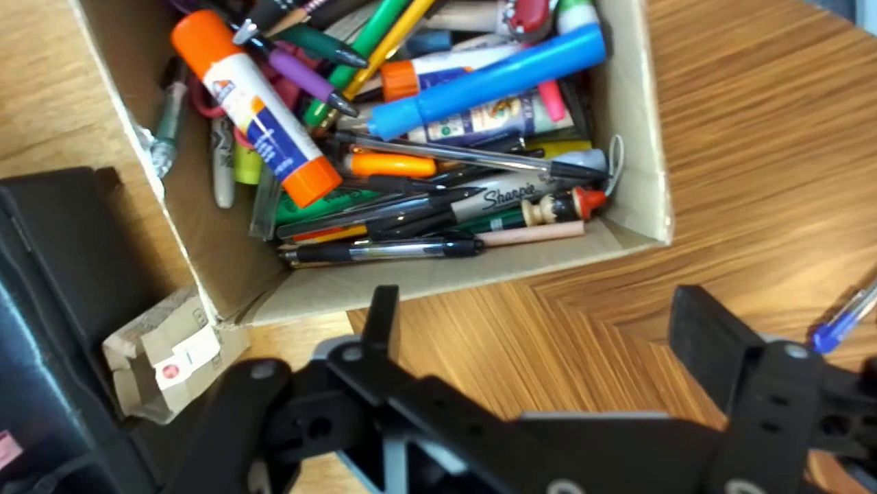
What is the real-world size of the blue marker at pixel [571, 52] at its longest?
about 12.0 centimetres
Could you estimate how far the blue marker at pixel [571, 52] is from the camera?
about 23.6 centimetres
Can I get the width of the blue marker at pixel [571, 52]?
about 1.6 centimetres
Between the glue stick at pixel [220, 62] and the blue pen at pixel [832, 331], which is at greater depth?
the blue pen
